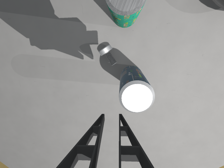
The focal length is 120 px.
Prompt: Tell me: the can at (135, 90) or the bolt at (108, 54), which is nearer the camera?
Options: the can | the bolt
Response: the can

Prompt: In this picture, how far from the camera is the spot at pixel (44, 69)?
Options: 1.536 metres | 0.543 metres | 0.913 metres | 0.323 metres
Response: 0.323 metres

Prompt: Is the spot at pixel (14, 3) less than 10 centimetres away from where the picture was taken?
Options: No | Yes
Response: No

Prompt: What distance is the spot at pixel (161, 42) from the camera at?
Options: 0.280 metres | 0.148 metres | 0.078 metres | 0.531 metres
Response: 0.280 metres

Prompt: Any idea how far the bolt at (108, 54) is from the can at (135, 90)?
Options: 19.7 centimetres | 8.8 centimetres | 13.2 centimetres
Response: 13.2 centimetres

